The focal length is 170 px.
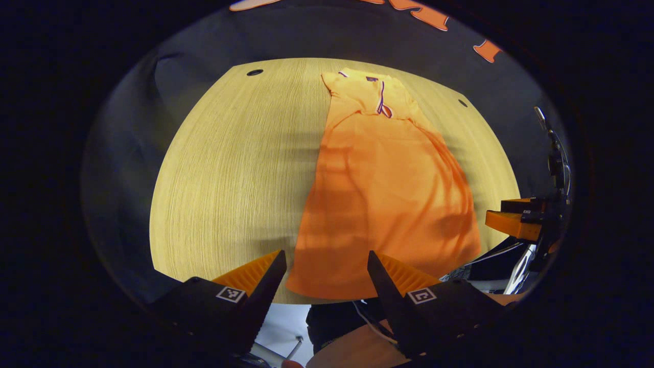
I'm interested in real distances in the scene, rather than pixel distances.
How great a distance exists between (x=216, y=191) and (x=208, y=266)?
0.143 m

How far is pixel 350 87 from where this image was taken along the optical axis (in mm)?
348

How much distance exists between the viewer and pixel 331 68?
0.409 metres

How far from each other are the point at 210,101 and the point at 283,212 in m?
0.421

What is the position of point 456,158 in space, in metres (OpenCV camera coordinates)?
(0.313, -0.082, 0.297)

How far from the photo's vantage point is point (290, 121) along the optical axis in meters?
0.295

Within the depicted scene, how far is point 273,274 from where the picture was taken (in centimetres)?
11.0

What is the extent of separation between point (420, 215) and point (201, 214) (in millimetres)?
364

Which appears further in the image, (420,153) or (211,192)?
(420,153)

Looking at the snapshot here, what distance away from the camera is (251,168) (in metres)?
0.250

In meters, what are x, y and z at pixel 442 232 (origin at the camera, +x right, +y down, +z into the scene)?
(0.203, 0.089, 0.224)

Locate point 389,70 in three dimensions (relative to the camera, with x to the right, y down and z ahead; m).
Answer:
(0.250, -0.532, 0.451)

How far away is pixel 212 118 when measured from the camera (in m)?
0.287

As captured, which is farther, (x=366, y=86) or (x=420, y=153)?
(x=366, y=86)

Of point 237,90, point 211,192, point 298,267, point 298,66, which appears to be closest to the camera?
point 298,267

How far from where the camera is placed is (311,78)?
36.9cm

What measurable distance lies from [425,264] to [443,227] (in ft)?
0.268

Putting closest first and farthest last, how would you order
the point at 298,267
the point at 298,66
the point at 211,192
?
1. the point at 298,267
2. the point at 211,192
3. the point at 298,66

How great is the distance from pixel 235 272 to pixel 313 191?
0.549 ft

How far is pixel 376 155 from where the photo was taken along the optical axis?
0.888 ft

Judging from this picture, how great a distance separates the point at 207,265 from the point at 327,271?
19.2 centimetres

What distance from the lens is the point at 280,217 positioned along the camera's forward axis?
0.740 feet

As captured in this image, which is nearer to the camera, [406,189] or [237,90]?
[406,189]
